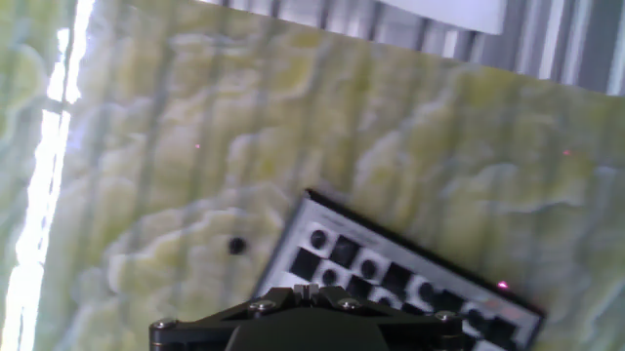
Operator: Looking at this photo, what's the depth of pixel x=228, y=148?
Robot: Around 14.0 in.
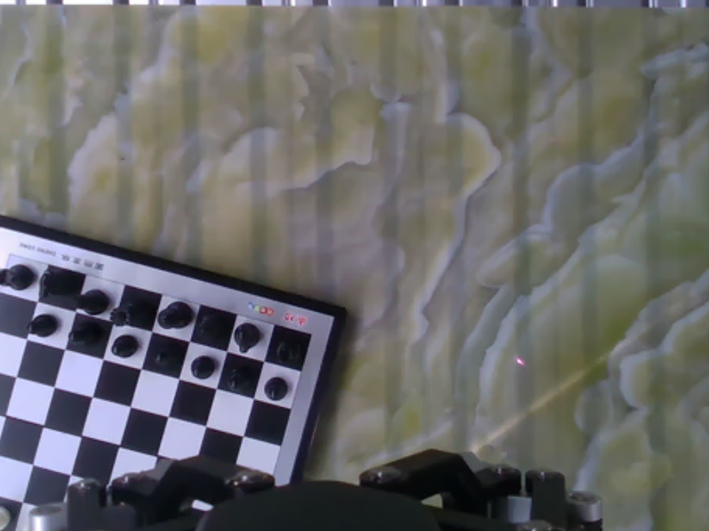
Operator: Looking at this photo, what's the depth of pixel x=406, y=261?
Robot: Around 16.8 in.
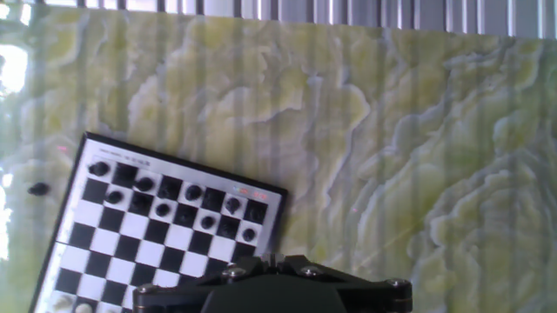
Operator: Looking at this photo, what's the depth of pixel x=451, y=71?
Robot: Around 17.9 in.
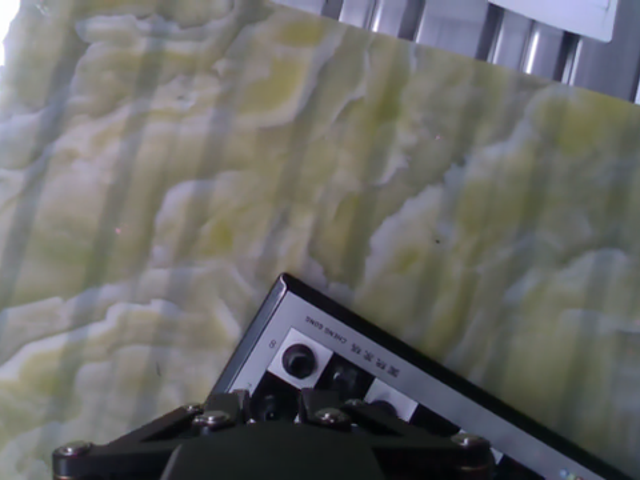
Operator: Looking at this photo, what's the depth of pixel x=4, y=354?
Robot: Around 11.1 in.
